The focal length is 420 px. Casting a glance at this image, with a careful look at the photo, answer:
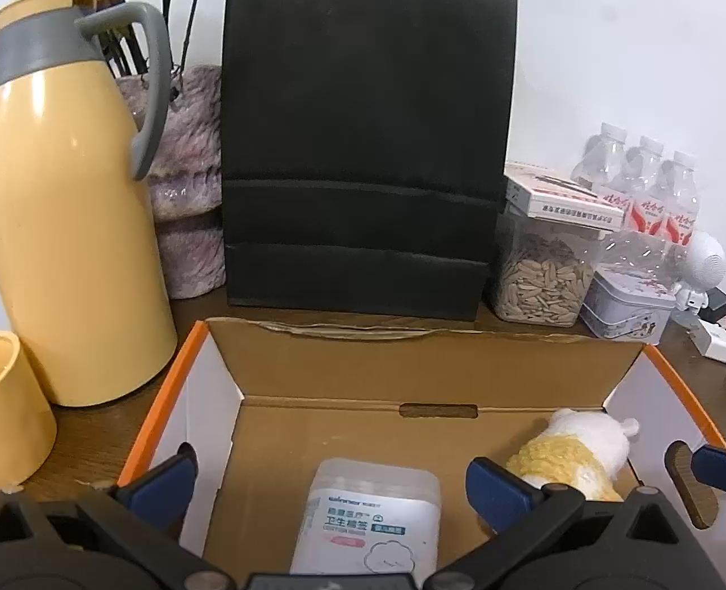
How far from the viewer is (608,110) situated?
1.367 ft

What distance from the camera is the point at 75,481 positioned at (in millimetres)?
208

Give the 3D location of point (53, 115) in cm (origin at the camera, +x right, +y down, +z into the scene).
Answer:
(-18.9, -12.5, 19.5)

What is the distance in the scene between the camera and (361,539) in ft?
0.514

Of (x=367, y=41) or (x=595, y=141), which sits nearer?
(x=367, y=41)

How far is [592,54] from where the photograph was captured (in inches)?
15.29

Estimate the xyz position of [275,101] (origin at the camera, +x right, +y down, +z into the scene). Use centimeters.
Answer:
(-7.2, -17.2, 33.4)

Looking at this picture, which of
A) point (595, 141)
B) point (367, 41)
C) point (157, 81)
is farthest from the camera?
point (595, 141)

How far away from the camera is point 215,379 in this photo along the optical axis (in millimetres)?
252

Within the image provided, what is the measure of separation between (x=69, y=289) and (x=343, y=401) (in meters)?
0.209

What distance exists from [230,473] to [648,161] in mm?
554

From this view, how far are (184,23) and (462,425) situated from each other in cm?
46.1

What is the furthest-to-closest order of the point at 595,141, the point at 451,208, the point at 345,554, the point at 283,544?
1. the point at 595,141
2. the point at 451,208
3. the point at 283,544
4. the point at 345,554

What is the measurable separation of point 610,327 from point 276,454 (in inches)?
14.26

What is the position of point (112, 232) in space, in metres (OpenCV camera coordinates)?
(-0.168, -0.049, 0.247)

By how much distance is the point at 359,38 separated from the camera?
1.010 feet

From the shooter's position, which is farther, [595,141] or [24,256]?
[595,141]

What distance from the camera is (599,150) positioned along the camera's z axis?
1.374 ft

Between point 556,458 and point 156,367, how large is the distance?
0.294 meters

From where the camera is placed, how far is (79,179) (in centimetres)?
21.6

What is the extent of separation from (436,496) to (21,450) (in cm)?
26.5

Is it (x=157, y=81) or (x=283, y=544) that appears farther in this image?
(x=157, y=81)

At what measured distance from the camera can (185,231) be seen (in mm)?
394
